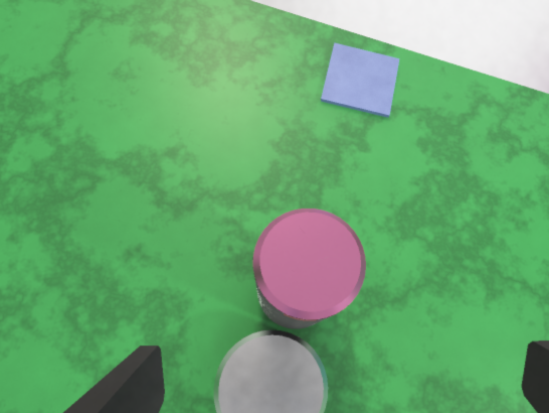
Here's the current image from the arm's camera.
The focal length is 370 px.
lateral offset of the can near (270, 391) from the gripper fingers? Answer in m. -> left: 0.029 metres
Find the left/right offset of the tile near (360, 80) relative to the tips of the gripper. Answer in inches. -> right: 2.4 inches
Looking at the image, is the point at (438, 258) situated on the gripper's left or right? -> right
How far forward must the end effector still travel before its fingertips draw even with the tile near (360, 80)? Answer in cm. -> roughly 32.4 centimetres
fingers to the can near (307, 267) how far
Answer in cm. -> roughly 10.9 centimetres
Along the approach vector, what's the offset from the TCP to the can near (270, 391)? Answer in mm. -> roughly 147 millimetres
